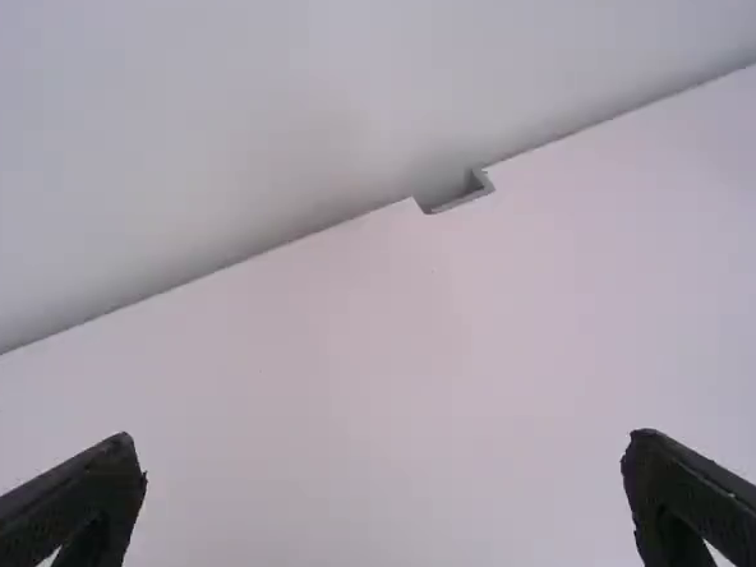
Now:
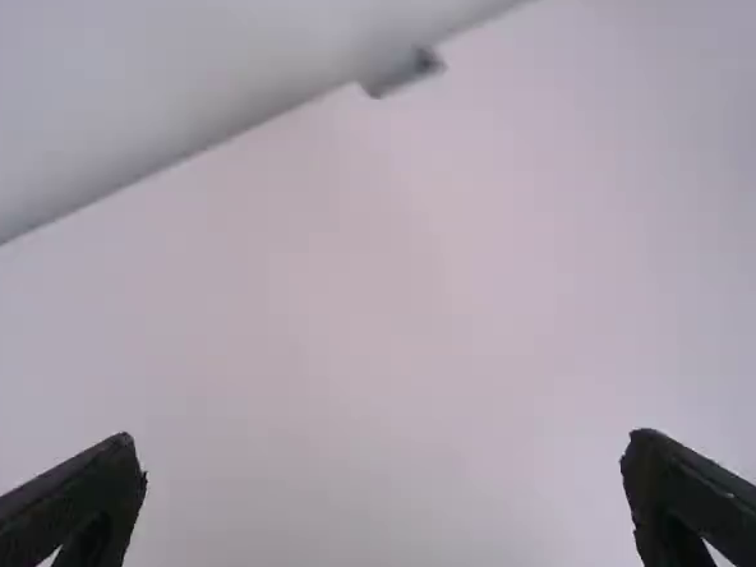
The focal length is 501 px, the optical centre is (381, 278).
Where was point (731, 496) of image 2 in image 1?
on the gripper
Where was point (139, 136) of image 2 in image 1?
[204, 235]
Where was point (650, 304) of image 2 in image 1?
[681, 428]
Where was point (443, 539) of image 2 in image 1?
out of view
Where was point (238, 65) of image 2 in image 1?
[297, 179]
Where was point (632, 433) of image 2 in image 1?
on the gripper
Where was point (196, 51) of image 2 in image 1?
[262, 167]
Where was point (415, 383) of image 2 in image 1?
[448, 493]
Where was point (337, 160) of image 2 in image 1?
[381, 267]
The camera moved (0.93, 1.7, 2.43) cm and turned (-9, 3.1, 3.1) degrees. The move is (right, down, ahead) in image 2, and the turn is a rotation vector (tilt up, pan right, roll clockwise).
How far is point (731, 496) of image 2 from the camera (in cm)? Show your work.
In image 1: it moves with the camera, so can't triangulate
Depth by eye: about 6.7 cm
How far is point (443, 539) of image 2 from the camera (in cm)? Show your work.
In image 1: out of view, so can't triangulate
Depth by eye: about 24.0 cm
